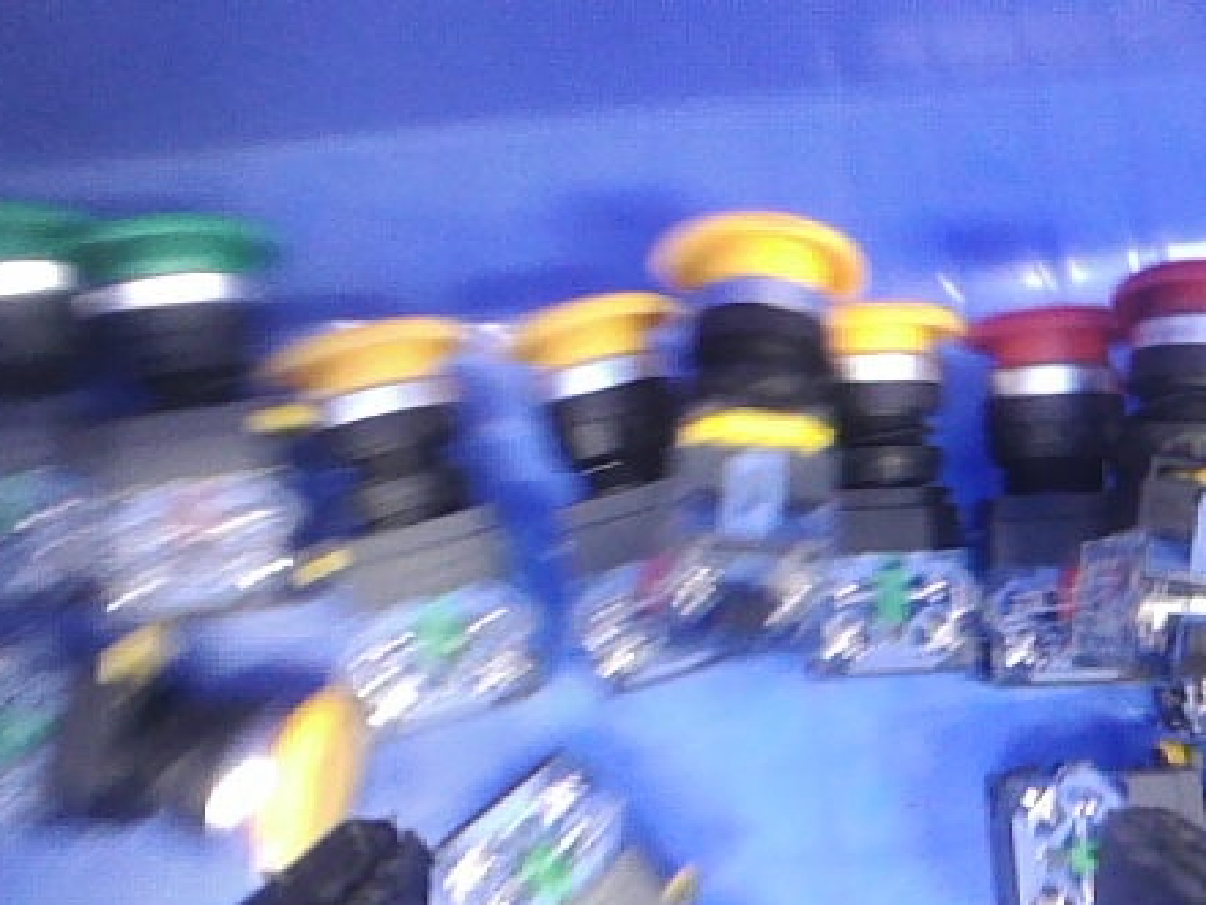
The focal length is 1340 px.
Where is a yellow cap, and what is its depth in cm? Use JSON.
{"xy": [742, 244], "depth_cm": 24.5}
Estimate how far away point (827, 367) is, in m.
0.249
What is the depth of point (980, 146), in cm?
30.4
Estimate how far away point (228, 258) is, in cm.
26.1
